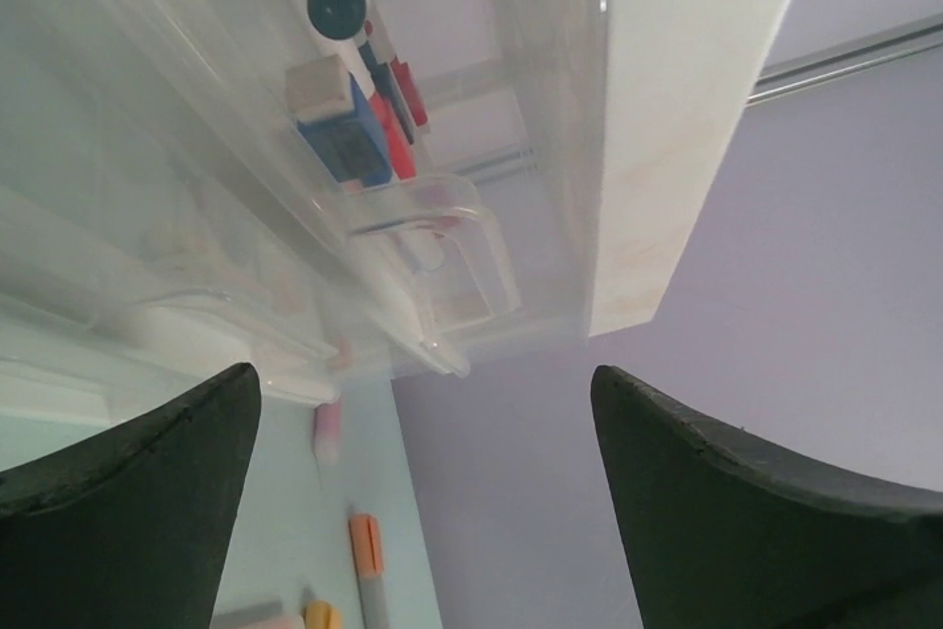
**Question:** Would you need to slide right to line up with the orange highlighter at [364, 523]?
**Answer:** No

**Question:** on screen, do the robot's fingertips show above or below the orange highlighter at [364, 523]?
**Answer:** In the photo, the robot's fingertips are above the orange highlighter at [364, 523].

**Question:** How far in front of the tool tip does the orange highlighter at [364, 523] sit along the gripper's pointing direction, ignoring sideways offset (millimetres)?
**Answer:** Estimated 73 mm.

